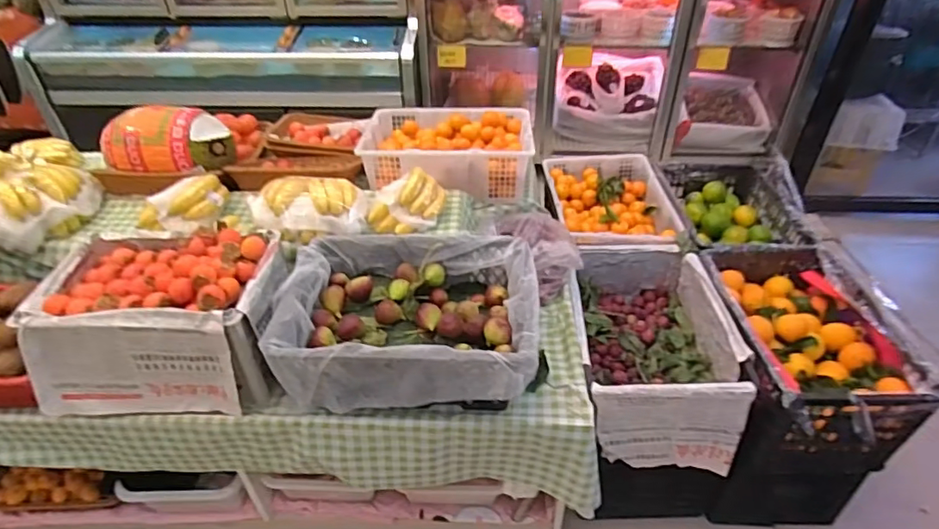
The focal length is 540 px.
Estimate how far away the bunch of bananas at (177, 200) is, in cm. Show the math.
Edges: (137, 221), (229, 194)
Actual size ≈ 22.8 cm
Apparent size = √((229 - 137)² + (221 - 194)²) = 96 px
Depth = focal length · actual size / apparent size = 540 · 22.8 / 96 = 128.2 cm
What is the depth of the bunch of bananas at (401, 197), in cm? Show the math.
Edges: (371, 200), (445, 200)
Actual size ≈ 17.9 cm
Apparent size = 445 - 371 = 74 px
Depth = focal length · actual size / apparent size = 540 · 17.9 / 74 = 130.6 cm
